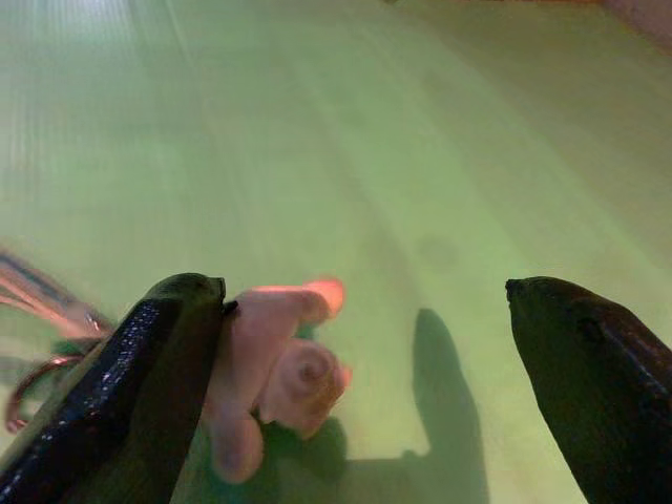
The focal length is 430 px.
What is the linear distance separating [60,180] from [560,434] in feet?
0.537

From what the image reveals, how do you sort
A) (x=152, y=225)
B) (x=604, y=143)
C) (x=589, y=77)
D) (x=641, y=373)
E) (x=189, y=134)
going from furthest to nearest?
(x=589, y=77) > (x=604, y=143) > (x=189, y=134) > (x=152, y=225) > (x=641, y=373)

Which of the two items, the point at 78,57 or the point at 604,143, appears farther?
the point at 604,143

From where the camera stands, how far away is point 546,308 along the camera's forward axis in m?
0.085

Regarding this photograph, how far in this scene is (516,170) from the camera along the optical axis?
20.8 cm

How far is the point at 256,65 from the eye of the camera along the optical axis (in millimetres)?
215

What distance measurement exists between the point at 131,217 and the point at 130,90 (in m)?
0.073

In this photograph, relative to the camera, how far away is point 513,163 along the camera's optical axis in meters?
0.213

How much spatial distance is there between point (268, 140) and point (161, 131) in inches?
1.69

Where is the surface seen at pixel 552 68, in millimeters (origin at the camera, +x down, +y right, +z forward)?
(-126, 153, 299)

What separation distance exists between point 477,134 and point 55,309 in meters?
0.198

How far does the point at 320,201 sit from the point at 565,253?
105mm

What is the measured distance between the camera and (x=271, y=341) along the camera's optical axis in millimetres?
103

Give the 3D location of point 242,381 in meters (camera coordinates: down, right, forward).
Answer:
(0.031, -0.022, 0.098)

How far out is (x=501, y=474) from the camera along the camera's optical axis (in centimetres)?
11.5

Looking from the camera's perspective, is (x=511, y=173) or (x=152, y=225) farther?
(x=511, y=173)

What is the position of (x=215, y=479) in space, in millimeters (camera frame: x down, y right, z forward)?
(53, -27, 96)

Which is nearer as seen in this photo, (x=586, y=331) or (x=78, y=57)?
(x=586, y=331)

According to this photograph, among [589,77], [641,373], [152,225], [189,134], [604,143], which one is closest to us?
[641,373]

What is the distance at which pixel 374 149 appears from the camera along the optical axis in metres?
0.194

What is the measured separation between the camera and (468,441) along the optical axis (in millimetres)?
119

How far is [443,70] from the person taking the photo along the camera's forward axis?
0.258m

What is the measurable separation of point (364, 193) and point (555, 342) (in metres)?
0.106
